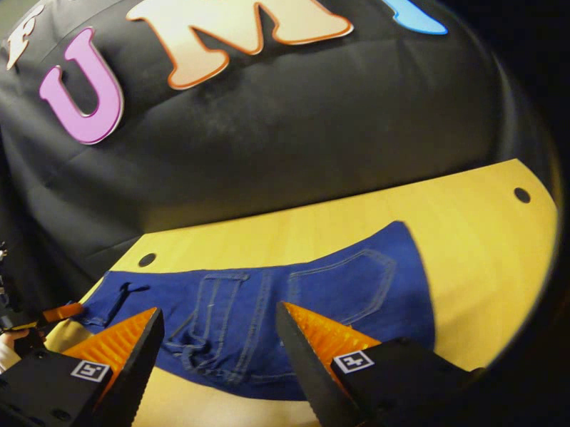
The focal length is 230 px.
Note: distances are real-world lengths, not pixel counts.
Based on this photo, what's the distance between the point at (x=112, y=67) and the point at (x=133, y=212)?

0.469 meters.

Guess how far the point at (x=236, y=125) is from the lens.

0.402 meters.

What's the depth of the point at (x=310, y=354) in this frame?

0.092 meters.

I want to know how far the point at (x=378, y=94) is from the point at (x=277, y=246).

0.403 meters.

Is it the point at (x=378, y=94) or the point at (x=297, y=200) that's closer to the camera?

The point at (x=378, y=94).

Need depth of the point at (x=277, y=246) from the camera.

0.492 meters.

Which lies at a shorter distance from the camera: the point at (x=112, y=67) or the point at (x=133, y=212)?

The point at (x=112, y=67).

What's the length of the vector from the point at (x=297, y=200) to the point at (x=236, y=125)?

0.226 meters.

